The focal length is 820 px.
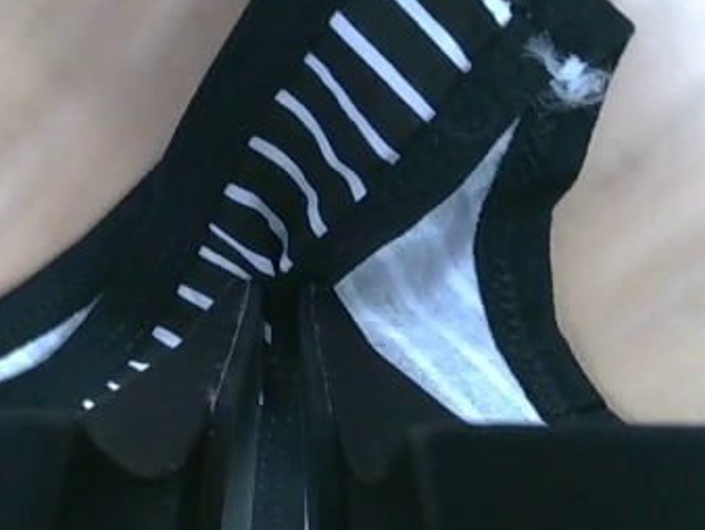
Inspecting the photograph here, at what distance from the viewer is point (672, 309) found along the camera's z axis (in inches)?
5.64

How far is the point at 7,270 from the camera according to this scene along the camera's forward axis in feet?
0.517

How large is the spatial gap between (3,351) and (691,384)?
131mm

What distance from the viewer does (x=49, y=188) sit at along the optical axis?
0.149m

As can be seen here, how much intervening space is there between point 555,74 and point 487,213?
2.5cm

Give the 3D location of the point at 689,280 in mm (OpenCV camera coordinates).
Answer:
(56, 2, 141)

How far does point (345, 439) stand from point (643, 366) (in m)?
0.086

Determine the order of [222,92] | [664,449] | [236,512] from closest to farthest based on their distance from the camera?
[664,449] < [236,512] < [222,92]

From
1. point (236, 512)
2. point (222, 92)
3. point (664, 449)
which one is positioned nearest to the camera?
point (664, 449)

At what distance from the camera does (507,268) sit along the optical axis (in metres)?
0.141

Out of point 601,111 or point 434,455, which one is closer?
point 434,455

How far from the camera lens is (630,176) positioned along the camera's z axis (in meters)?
0.136

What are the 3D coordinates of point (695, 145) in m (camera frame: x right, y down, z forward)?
(0.054, -0.019, 0.132)

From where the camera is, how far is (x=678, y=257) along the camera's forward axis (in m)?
0.140

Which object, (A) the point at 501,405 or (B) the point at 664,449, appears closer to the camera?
(B) the point at 664,449

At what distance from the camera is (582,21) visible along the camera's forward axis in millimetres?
121

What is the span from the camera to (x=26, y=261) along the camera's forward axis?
0.512ft

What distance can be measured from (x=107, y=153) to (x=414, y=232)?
0.057 m

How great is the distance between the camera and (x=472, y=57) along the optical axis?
12.5 cm

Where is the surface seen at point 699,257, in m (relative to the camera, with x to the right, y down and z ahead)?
(0.057, -0.001, 0.140)

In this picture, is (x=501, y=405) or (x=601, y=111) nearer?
(x=601, y=111)

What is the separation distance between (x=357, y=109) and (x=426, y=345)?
0.145ft

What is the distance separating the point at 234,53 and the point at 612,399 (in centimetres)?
9.1
